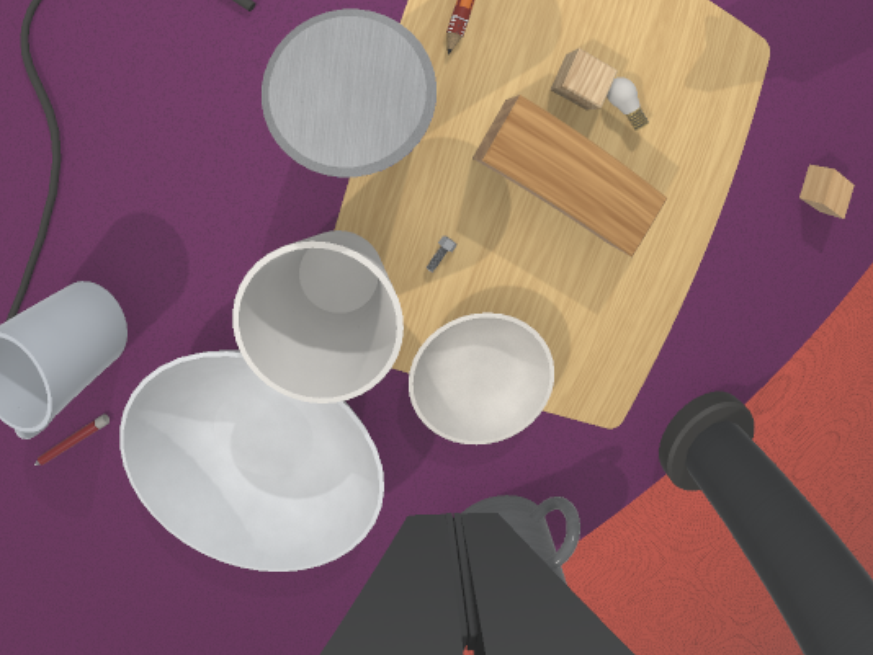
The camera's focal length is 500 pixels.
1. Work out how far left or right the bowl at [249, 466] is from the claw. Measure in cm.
12.6 centimetres left
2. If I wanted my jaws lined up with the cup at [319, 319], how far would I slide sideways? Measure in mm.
59 millimetres left
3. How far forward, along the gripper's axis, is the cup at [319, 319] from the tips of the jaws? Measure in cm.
22.1 centimetres
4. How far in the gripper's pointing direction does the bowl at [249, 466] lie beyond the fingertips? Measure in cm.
23.8 centimetres
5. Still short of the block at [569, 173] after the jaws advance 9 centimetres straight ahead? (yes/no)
yes
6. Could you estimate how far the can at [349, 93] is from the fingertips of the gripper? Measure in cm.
14.7 centimetres
